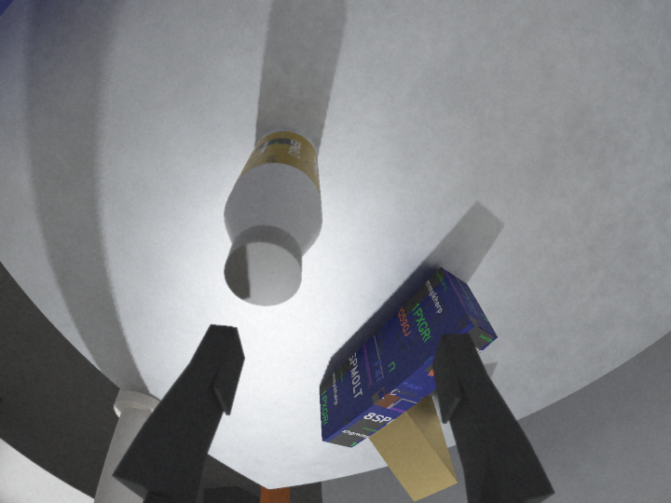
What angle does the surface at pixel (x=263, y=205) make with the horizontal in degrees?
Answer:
69
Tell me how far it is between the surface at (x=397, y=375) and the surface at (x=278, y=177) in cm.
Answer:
22.5
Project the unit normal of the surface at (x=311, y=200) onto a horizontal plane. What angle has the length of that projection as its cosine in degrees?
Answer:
19
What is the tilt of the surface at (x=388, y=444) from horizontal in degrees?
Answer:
51
